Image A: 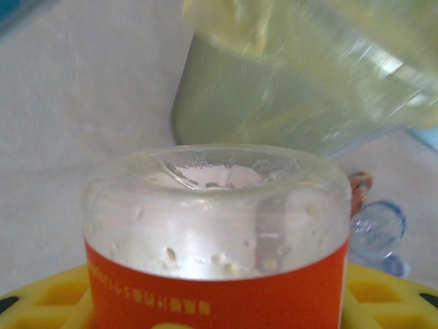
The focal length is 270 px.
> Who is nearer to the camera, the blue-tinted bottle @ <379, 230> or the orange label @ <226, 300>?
orange label
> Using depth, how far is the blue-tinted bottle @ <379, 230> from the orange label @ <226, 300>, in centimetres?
41.8
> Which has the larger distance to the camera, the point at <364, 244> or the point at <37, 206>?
point at <364, 244>
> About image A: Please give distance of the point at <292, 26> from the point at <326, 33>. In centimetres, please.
2.0
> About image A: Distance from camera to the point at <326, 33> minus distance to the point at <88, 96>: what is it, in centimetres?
-22.6
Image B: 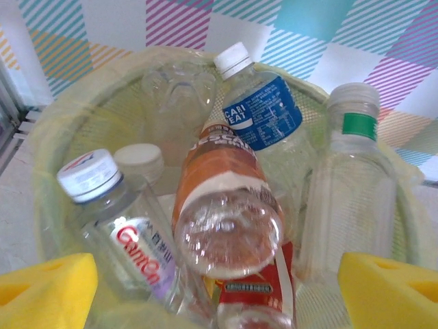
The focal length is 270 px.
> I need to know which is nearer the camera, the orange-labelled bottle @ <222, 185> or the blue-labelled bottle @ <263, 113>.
orange-labelled bottle
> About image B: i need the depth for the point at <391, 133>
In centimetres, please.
52.5
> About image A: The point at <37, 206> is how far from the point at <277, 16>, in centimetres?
30.5
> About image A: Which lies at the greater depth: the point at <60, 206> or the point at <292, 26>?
point at <60, 206>
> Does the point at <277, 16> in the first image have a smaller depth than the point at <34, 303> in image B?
No
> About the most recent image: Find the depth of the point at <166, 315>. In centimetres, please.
14.3
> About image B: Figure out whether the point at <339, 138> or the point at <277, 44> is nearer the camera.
point at <339, 138>
